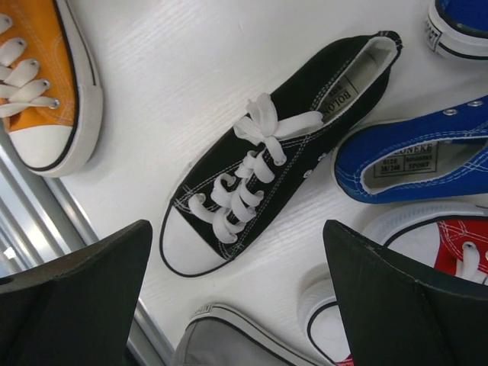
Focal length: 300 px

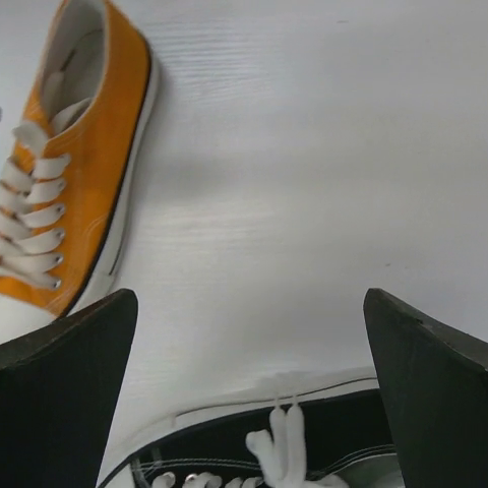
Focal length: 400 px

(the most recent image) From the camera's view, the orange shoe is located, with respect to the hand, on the left.
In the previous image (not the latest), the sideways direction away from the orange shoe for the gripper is right.
